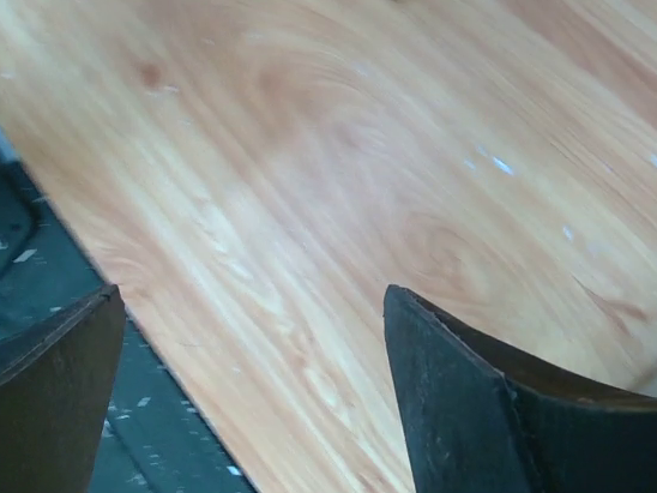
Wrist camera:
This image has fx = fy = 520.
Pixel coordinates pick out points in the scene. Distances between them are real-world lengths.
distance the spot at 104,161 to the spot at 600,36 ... 26.4cm
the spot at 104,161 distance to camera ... 30.7cm
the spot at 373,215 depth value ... 25.6cm
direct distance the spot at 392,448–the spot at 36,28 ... 34.0cm
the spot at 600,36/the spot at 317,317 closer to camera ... the spot at 600,36
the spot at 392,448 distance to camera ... 26.3cm
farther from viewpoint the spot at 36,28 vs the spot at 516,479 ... the spot at 36,28
